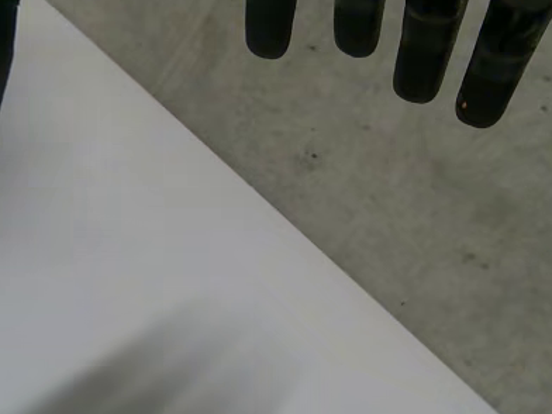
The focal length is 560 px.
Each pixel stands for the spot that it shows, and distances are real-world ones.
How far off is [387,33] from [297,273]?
266 millimetres

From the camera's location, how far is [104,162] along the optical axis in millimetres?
515

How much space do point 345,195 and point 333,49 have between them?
6.22 inches

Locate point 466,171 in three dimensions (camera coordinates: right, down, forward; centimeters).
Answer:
(19.7, -3.6, 58.8)

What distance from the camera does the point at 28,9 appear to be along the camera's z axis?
659mm

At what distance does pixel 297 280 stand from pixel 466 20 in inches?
12.07

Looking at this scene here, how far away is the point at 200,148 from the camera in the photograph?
652mm

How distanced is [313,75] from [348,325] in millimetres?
276

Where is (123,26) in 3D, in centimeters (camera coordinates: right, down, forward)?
(-19.0, -22.5, 69.9)

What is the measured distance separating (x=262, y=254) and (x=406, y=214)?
0.552 ft

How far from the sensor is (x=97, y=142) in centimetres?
53.2

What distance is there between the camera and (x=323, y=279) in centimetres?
60.4

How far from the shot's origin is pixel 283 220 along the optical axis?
651 millimetres

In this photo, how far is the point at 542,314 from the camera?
1.914 feet

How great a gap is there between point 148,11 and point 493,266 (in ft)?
1.63

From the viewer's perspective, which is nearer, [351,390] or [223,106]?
[351,390]

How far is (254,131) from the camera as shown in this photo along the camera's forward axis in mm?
662

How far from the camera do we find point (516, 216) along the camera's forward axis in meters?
0.58

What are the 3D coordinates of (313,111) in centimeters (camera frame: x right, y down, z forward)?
(4.1, -10.5, 63.4)
